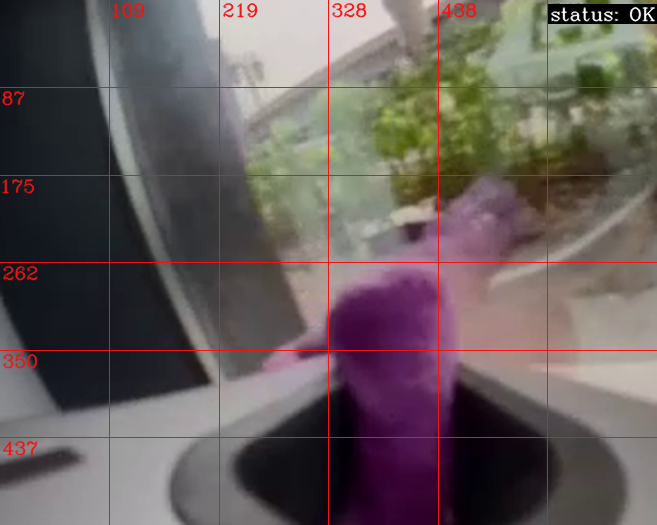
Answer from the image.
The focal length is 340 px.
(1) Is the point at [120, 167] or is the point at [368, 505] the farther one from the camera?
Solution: The point at [120, 167] is further away.
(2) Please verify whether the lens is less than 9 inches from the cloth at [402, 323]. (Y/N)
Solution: Y
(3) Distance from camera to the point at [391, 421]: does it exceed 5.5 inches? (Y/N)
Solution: N
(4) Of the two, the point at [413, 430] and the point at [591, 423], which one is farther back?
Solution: The point at [413, 430], it's more distant.
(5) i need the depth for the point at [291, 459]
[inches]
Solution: The depth is 3.1 inches.
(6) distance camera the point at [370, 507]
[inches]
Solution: Around 3.6 inches.
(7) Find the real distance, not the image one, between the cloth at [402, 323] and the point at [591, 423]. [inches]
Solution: Roughly 2.0 inches.
